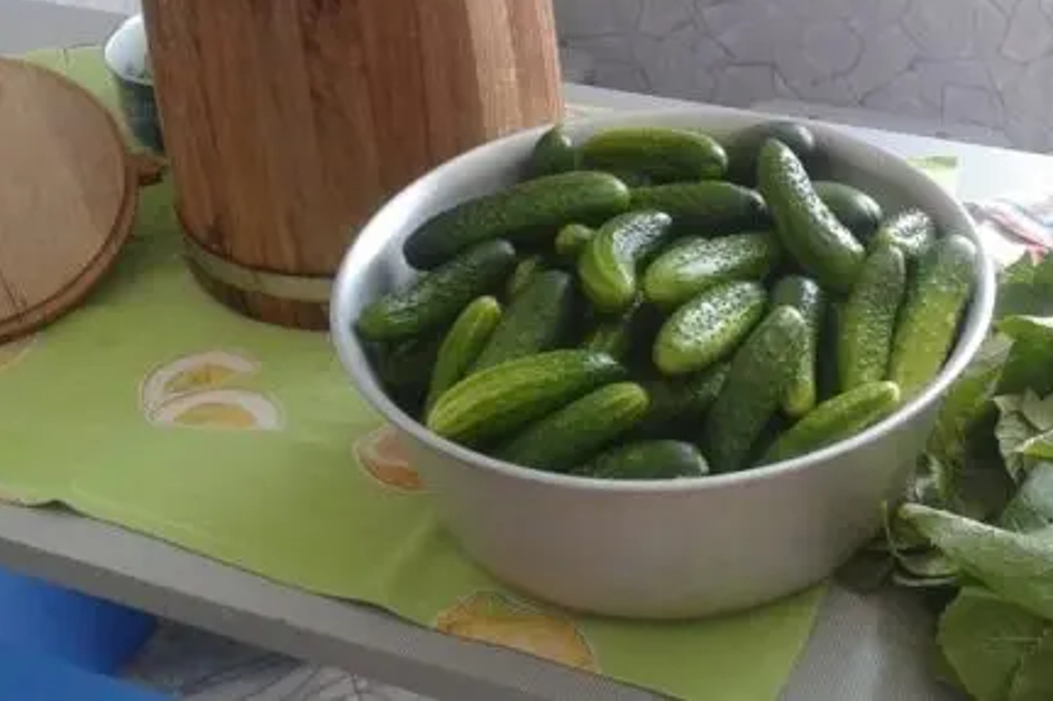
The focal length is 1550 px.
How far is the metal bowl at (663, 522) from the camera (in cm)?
52.8
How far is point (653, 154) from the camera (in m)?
0.664
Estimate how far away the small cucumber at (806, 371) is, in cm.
57.4
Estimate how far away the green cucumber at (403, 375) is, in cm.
57.9
